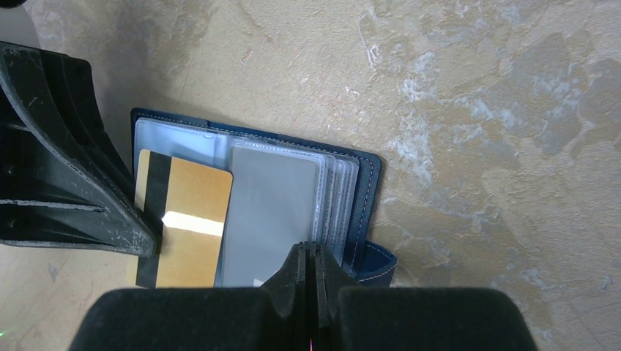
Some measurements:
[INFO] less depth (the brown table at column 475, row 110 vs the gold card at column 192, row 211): brown table
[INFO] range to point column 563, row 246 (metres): 0.123
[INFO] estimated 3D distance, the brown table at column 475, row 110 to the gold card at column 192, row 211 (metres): 0.150
